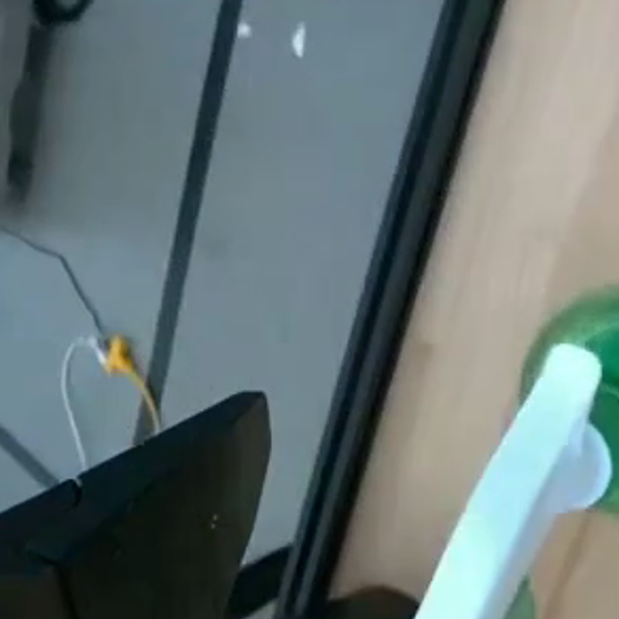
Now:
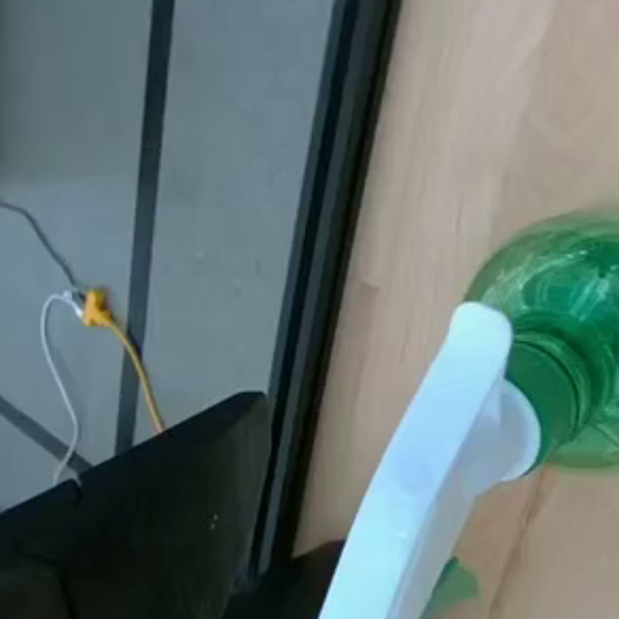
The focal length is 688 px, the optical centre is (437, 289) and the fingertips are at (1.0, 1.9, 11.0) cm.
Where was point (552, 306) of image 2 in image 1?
[614, 361]
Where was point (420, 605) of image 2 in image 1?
[501, 615]
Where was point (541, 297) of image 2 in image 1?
[603, 354]
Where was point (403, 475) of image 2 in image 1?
[495, 492]
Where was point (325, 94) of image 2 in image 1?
[405, 161]
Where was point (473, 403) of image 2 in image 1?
[564, 432]
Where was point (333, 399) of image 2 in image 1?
[384, 451]
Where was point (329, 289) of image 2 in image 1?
[389, 343]
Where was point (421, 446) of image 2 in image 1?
[513, 467]
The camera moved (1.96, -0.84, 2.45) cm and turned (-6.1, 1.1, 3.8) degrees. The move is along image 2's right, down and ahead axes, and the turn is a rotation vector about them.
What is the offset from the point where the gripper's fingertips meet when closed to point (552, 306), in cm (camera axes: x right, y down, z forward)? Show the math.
In image 1: (614, 361)
Lens distortion: small
Corrected for the turn = (614, 361) rotated by (6.1, -1.1, -3.8) degrees = (601, 276)
Parallax in x = 601 - 552 = 49 px
Pixels from centre = 601 - 437 = 164 px
Depth = (focal length * move right - pixels from centre * move ahead) / parallax = (688 * 1.96 - 164 * 2.45) / 49 = (1348.48 - 401.8) / 49 = 946.68 / 49 = 19.3 cm
Right of the camera = (x - centre x) * depth / focal length = (552 - 437) * 19.3 / 688 = 3.2 cm
Down from the camera = (y - centre y) * depth / focal length = (306 - 289) * 19.3 / 688 = 0.5 cm
Offset = (right, down, depth) - fingertips = (3.2, 0.5, 19.3) - (1.0, 1.9, 11.0) = (2.2, -1.4, 8.3) cm
Between the fingers? no
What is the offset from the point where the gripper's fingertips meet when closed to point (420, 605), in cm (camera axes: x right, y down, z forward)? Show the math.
In image 1: (501, 615)
Lens distortion: small
Corrected for the turn = (501, 615) rotated by (6.1, -1.1, -3.8) degrees = (503, 525)
Parallax in x = 503 - 420 = 83 px
Pixels from centre = 503 - 437 = 66 px
Depth = (focal length * move right - pixels from centre * move ahead) / parallax = (688 * 1.96 - 66 * 2.45) / 83 = (1348.48 - 161.7) / 83 = 1186.78 / 83 = 14.3 cm
Right of the camera = (x - centre x) * depth / focal length = (420 - 437) * 14.3 / 688 = -0.4 cm
Down from the camera = (y - centre y) * depth / focal length = (605 - 289) * 14.3 / 688 = 6.6 cm
Offset = (right, down, depth) - fingertips = (-0.4, 6.6, 14.3) - (1.0, 1.9, 11.0) = (-1.4, 4.7, 3.3) cm
Between the fingers? no
